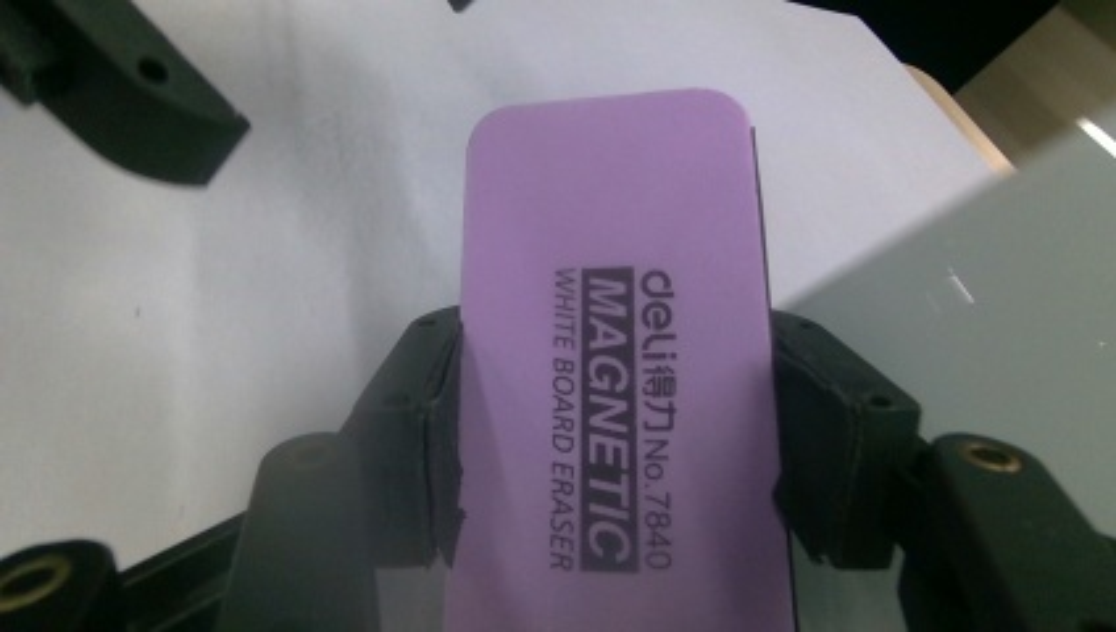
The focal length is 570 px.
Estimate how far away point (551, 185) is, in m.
0.09
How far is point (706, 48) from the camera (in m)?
0.30
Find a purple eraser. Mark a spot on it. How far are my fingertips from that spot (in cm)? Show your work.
Where the fingertips would meet: at (602, 348), depth ≈ 11.2 cm
Purple eraser: at (625, 538), depth ≈ 7.4 cm
Forward = object depth - fingertip depth = 7.4 - 11.2 = -3.8 cm
Right of the fingertips ≈ 0.0 cm
Down from the fingertips ≈ 2.2 cm
Distance = √(forward² + right² + down²) = √((-3.8)² + 0.0² + 2.2²) = 4.4 cm
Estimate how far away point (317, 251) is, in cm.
15.3
